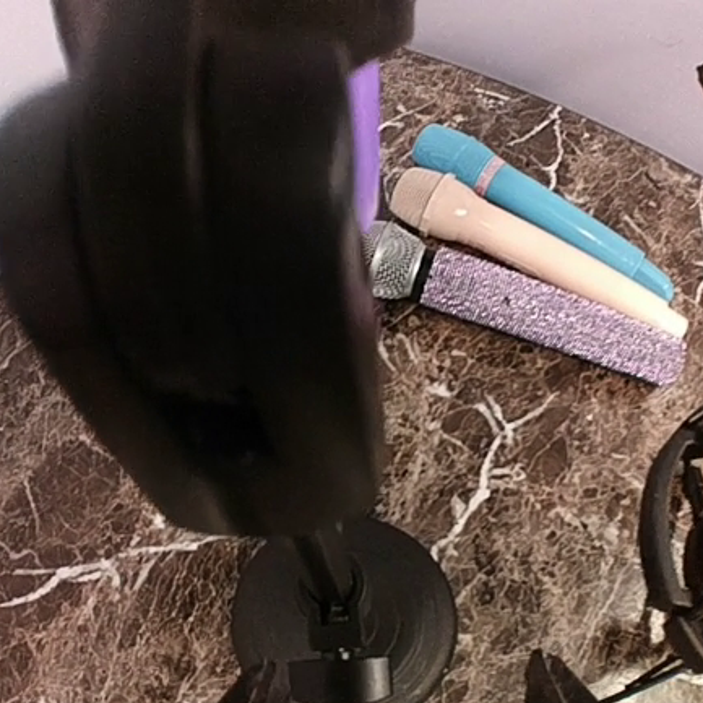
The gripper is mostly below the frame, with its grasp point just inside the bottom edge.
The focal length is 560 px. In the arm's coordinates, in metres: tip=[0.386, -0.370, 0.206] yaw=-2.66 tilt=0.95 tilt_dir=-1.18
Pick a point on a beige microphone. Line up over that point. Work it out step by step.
Beige microphone: pixel (432, 202)
Spot straight below the gripper: (384, 686)
Gap right in the image ~ 0.043 m
Gap up in the image ~ 0.297 m
Image right, in the arm's axes = (cos(yaw), sin(yaw)) = (cos(-2.66), sin(-2.66)) = (-0.886, -0.463)
Image up, in the arm's axes = (-sin(yaw), cos(yaw)) = (0.463, -0.886)
Move = gap right * image right + gap up * image up = 0.043 * (-0.886, -0.463) + 0.297 * (0.463, -0.886) = (0.099, -0.283) m
New position = tip + move = (0.386, -0.370) + (0.099, -0.283) = (0.485, -0.653) m
Distance to move = sqrt(0.099**2 + (-0.283)**2) = 0.300 m
Lined up already (within 0.02 m)? 0.300 >= 0.02, so no
